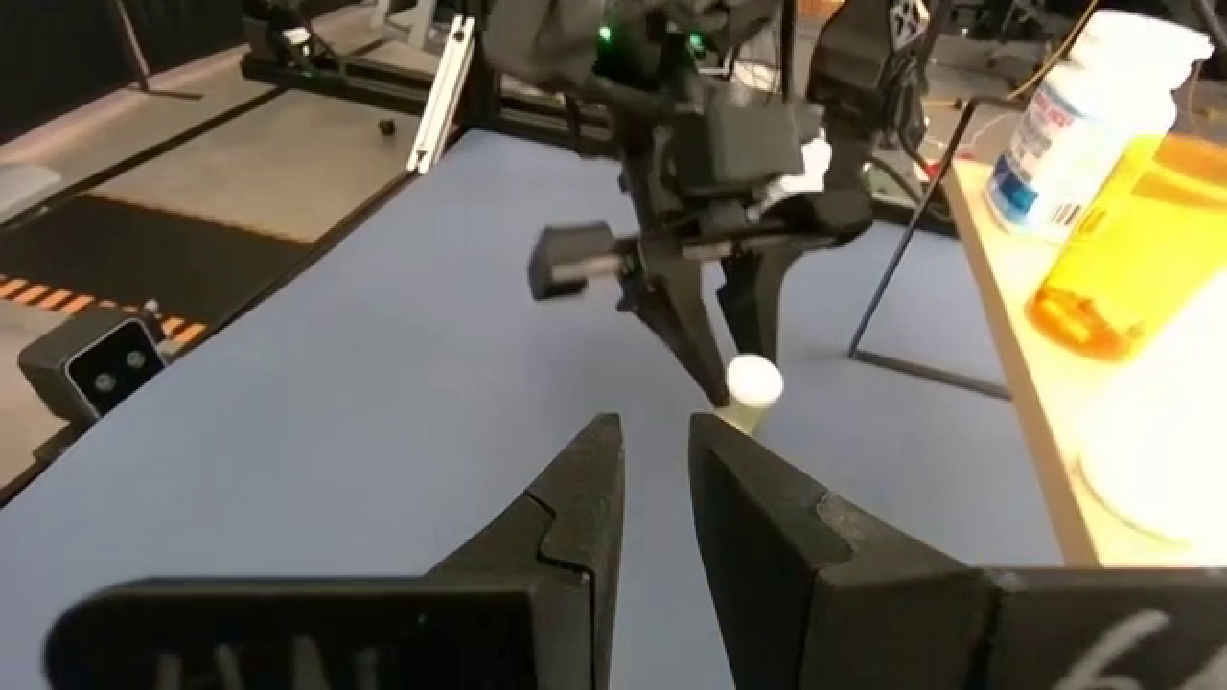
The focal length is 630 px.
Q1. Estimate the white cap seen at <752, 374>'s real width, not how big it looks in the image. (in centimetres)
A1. 3

